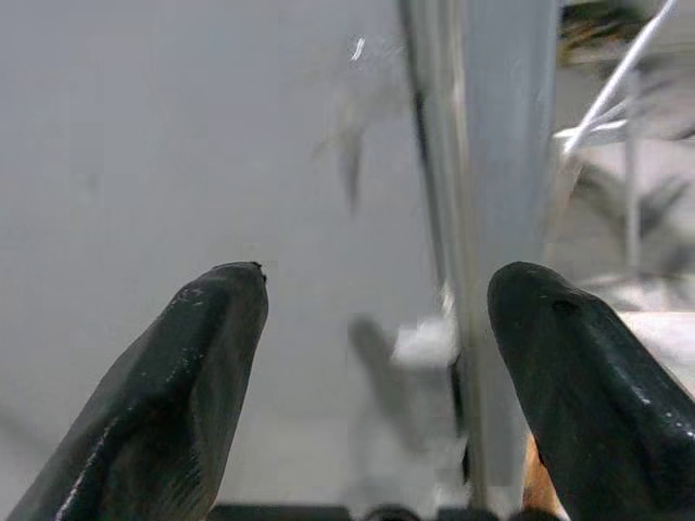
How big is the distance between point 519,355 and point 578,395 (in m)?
0.02

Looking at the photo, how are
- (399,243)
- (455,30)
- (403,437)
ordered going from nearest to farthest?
(455,30), (399,243), (403,437)

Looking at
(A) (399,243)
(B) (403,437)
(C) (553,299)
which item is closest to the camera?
(C) (553,299)

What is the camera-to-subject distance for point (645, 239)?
0.98 meters

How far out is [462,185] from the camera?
5.78 inches

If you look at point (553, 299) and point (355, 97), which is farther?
point (355, 97)

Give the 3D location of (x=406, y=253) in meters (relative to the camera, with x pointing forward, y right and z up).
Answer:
(0.170, 0.021, 0.002)

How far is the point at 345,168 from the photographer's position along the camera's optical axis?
147 mm

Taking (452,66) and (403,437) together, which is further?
(403,437)

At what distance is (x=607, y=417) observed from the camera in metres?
0.06

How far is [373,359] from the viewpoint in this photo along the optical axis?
213 millimetres

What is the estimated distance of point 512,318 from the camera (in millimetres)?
90

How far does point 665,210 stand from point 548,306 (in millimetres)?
1191

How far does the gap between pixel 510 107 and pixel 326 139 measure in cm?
5.6

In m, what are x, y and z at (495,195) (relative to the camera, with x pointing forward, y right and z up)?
(0.150, 0.049, 0.022)

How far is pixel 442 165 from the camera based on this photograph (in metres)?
0.14

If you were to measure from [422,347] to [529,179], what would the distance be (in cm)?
9.2

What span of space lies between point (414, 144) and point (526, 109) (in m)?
0.04

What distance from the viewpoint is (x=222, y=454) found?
0.251 feet

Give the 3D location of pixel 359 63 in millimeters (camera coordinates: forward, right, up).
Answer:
(126, 3, 56)

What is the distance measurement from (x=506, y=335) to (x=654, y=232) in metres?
1.11

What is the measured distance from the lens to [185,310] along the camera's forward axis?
7.2cm

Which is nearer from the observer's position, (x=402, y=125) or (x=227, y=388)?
(x=227, y=388)
